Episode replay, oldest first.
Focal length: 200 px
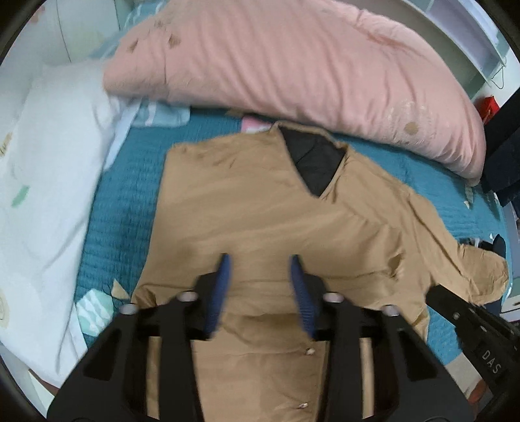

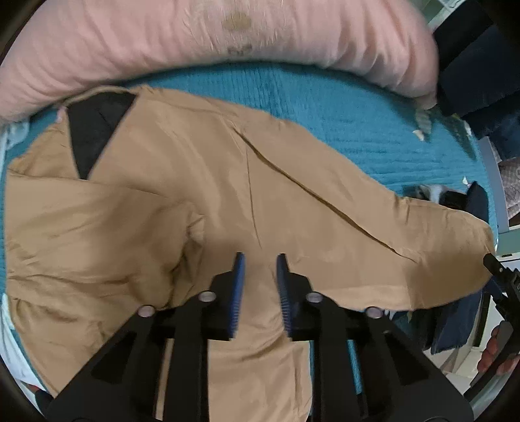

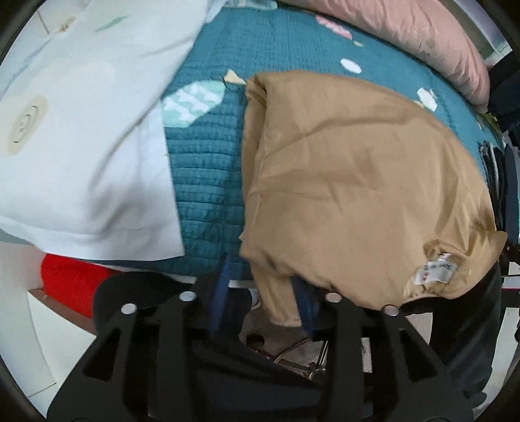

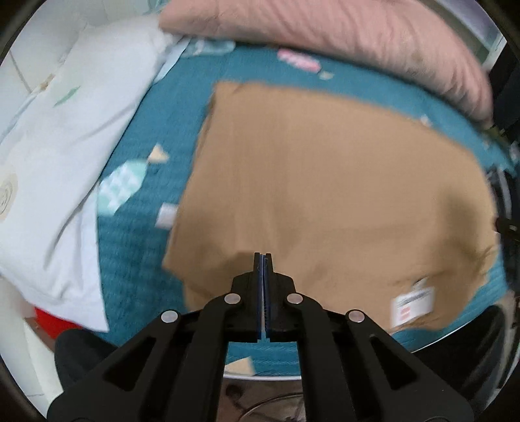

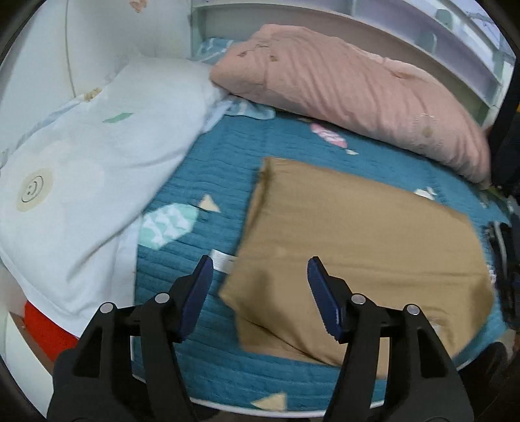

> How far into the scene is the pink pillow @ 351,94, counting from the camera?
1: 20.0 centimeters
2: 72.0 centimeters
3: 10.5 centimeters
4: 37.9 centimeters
4
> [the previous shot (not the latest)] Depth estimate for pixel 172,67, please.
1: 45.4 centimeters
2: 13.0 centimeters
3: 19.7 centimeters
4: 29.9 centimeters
4
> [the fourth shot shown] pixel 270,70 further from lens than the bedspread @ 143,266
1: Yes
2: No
1
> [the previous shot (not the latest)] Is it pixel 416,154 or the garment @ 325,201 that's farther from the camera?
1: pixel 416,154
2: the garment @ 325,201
1
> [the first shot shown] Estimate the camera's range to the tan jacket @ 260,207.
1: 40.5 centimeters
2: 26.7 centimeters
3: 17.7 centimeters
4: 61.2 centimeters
2
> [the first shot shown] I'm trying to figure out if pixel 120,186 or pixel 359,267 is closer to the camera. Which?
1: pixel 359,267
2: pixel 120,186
1
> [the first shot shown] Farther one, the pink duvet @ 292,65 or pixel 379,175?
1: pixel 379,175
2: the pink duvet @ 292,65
1
